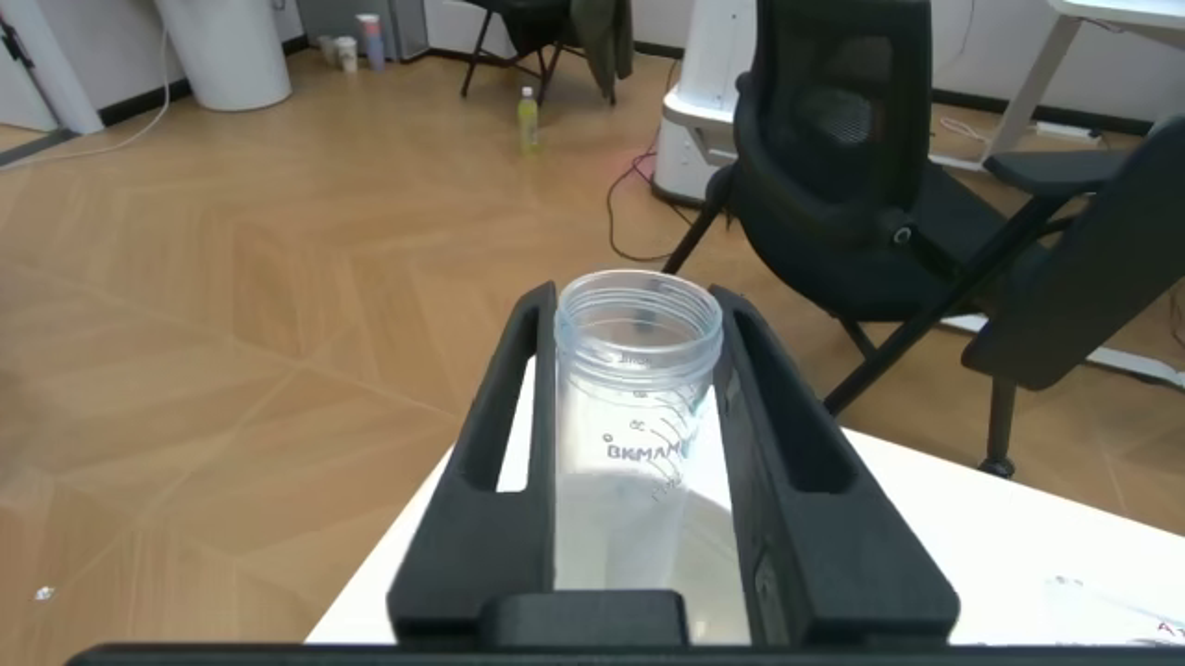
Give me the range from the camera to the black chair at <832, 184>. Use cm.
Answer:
78.0
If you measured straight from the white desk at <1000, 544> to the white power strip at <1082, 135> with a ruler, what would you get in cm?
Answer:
286.9
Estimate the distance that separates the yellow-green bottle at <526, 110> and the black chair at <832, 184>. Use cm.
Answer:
136.4
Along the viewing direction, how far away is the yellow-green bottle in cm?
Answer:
193.3
